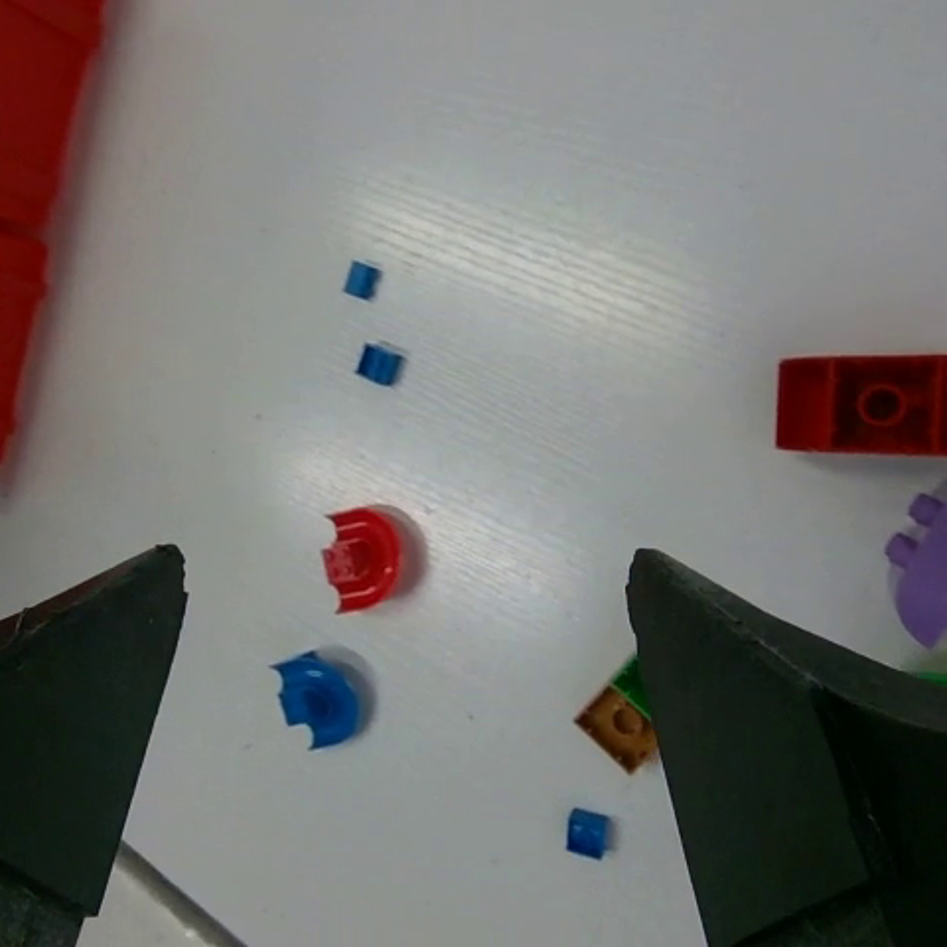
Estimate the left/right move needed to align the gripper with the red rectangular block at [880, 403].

Right 150 mm

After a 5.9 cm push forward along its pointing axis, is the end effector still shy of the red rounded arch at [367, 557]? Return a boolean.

True

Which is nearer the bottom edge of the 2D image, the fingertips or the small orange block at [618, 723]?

The small orange block at [618, 723]

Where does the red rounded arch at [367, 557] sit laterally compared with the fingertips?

Left 25 mm

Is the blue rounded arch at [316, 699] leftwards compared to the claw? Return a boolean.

True

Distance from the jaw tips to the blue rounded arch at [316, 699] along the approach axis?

77 mm

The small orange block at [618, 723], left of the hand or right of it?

Right

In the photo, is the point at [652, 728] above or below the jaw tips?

Below

